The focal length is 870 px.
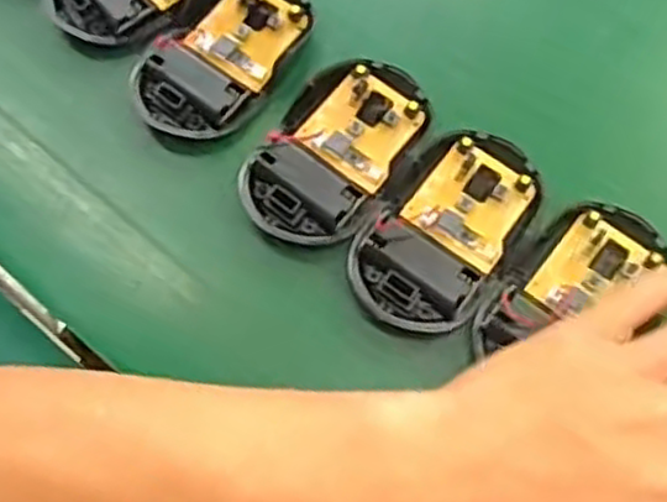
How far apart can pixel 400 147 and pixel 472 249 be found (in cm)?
5.7

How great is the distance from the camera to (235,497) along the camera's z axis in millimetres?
281

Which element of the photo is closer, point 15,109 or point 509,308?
point 509,308

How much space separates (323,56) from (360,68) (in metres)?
0.027

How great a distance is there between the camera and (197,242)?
384 mm

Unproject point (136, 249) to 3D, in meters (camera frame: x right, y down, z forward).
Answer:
(-0.087, -0.001, 0.382)

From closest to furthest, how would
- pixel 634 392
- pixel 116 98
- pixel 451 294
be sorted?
pixel 634 392
pixel 451 294
pixel 116 98

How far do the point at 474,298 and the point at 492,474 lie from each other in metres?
0.093

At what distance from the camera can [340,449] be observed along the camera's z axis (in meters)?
0.289

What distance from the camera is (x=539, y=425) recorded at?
288 mm

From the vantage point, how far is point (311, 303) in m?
0.381

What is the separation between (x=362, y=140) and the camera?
1.273ft

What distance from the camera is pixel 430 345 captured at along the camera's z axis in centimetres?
37.5

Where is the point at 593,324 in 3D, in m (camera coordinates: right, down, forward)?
(0.091, 0.026, 0.308)

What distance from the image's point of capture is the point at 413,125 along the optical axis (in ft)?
1.284

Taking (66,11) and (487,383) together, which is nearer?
(487,383)

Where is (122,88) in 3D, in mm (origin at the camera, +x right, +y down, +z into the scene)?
(-99, -76, 403)

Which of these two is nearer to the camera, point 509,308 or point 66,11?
point 509,308

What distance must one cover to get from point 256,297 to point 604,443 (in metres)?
0.161

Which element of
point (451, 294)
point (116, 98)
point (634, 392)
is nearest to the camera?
point (634, 392)

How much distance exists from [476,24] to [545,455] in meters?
0.247

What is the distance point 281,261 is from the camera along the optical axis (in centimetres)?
38.1

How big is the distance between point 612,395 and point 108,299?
8.31 inches
